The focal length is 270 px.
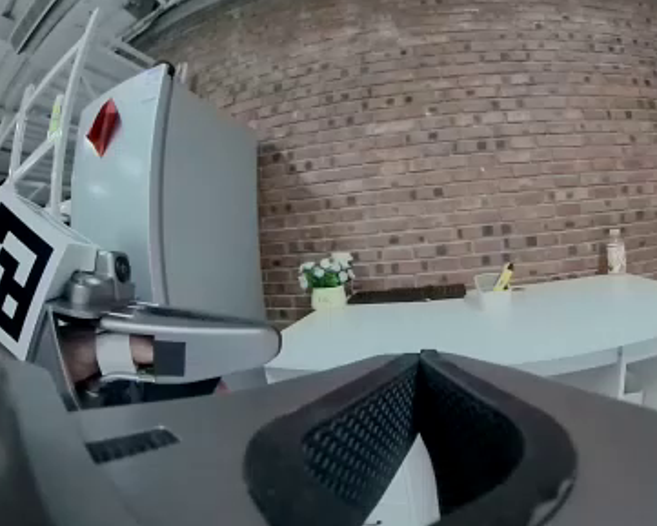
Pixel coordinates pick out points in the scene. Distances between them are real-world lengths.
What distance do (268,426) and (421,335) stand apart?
635 mm

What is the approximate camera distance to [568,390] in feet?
0.203

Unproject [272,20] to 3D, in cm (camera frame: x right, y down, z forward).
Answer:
(-39.9, -124.4, 118.9)

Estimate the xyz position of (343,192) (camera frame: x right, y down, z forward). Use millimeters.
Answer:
(52, -292, 1128)

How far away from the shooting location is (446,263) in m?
1.001

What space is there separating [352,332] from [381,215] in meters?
0.515

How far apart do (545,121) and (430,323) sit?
3.031ft

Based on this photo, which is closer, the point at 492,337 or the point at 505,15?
the point at 492,337

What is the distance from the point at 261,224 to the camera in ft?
4.267

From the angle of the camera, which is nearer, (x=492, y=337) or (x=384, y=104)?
(x=492, y=337)

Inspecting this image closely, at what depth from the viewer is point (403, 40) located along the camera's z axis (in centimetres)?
94.3

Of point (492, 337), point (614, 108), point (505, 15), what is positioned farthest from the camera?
point (505, 15)

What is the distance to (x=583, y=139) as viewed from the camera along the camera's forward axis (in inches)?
27.66

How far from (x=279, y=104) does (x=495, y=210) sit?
108.7 cm

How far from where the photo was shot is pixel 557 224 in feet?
2.636

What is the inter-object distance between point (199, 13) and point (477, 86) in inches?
71.93

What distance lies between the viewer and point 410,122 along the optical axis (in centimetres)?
98.2

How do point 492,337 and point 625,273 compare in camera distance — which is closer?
point 492,337

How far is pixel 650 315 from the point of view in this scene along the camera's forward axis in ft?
1.140

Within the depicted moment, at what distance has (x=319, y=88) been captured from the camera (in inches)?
44.03

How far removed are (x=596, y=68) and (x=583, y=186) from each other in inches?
22.85

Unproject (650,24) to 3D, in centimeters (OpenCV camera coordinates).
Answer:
(147.9, -116.4, 39.6)

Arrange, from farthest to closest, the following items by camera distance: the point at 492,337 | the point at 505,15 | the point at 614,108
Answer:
1. the point at 505,15
2. the point at 614,108
3. the point at 492,337
